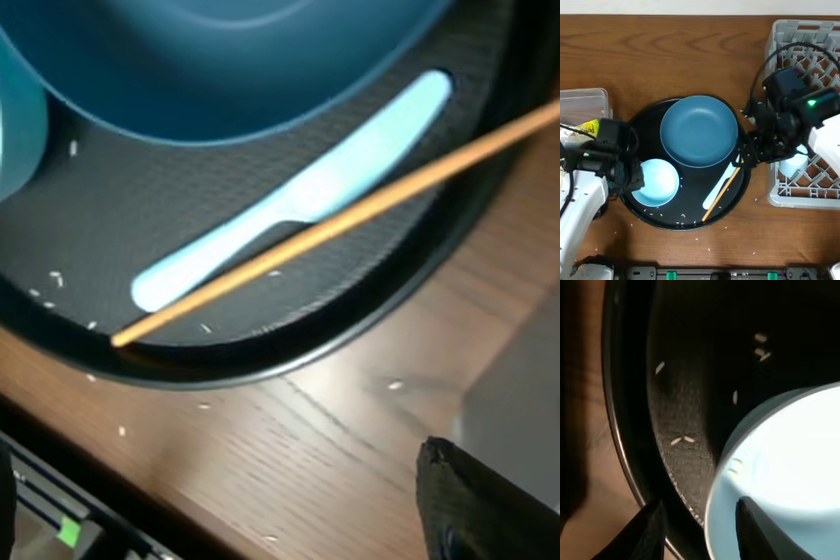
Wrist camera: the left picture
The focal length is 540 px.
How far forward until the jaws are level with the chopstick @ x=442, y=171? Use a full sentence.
The axial distance from the jaws to the chopstick @ x=442, y=171 is 0.113 meters.
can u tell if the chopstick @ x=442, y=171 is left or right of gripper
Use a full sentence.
To reach the chopstick @ x=442, y=171, the hand has to go right.
